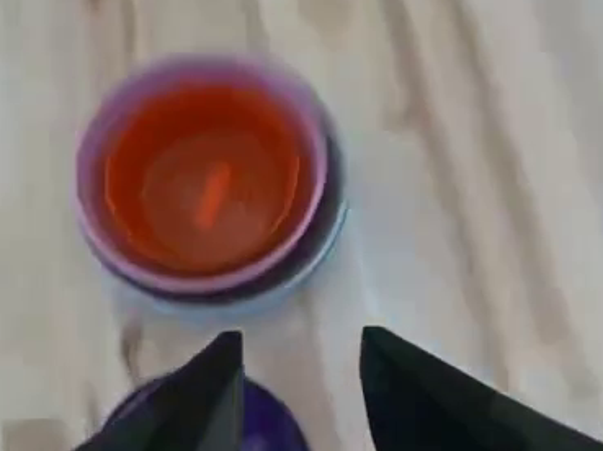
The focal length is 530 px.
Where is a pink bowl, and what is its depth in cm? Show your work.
Position in the image: (237, 71)
Opposite edges: (77, 174), (326, 174)
Size in the image = 326 − 77 = 249 px
True size ≈ 15.0 cm
Depth = focal length × true size ÷ size in the image = 530 × 15.0 ÷ 249 = 31.9 cm
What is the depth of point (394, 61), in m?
0.411
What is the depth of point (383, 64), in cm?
41.1
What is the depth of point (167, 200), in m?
0.358
